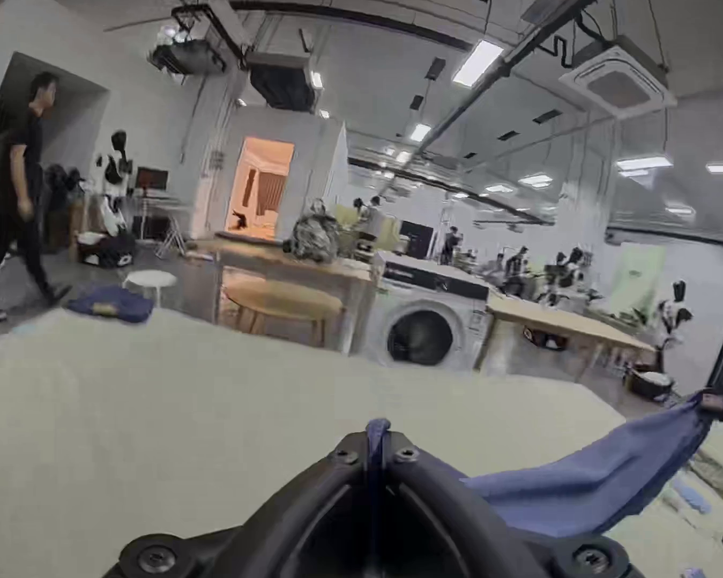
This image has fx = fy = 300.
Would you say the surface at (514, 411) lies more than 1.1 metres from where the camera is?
No.
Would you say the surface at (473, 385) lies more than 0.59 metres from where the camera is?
Yes.
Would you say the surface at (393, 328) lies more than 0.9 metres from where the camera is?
Yes.
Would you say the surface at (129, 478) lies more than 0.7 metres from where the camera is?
No.
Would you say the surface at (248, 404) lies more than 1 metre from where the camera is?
No.
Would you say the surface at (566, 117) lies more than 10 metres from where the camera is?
No.
